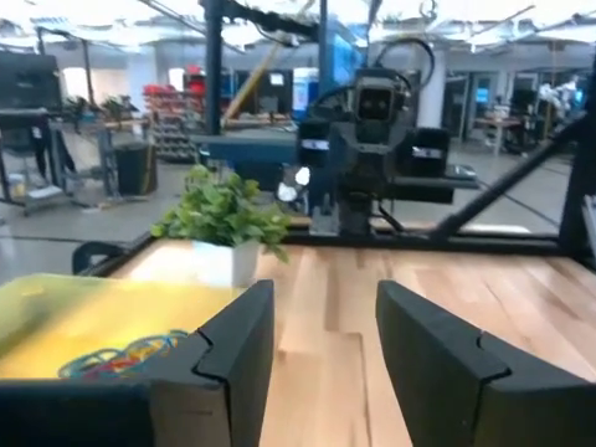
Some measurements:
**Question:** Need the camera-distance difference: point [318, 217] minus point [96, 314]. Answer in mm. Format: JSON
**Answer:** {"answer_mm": 351}

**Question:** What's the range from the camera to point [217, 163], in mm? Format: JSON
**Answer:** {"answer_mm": 1150}

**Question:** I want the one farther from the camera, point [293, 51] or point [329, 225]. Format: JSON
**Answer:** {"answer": "point [293, 51]"}

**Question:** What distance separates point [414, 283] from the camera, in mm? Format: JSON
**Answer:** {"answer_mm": 567}

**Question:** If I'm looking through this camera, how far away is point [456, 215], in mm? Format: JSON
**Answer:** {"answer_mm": 693}

